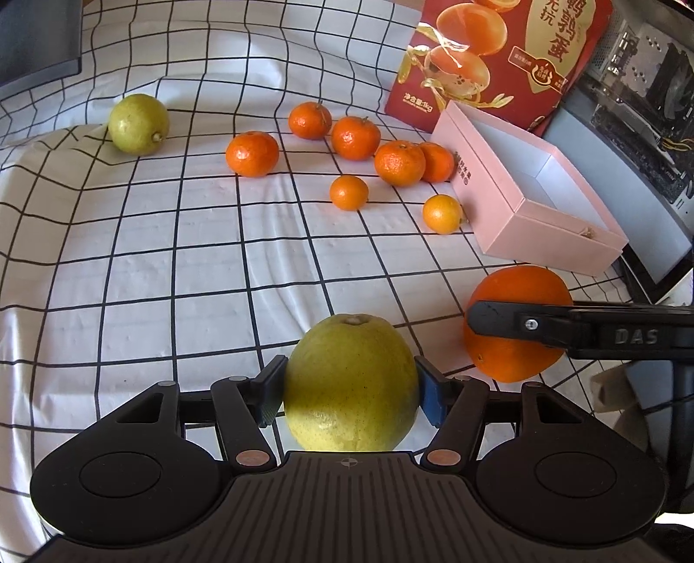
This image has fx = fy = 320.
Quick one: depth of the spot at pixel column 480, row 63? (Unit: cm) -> 31 cm.
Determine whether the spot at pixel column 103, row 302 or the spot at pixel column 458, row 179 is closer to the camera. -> The spot at pixel column 103, row 302.
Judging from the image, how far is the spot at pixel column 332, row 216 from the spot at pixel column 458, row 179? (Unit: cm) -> 15 cm.
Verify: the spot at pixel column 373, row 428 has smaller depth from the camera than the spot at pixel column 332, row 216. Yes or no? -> Yes.
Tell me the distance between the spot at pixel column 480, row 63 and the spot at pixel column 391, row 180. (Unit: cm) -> 22 cm.
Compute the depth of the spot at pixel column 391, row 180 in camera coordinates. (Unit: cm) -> 28 cm.
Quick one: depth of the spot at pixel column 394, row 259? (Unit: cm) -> 24 cm.
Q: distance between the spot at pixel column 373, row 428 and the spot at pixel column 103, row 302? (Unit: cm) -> 17 cm.
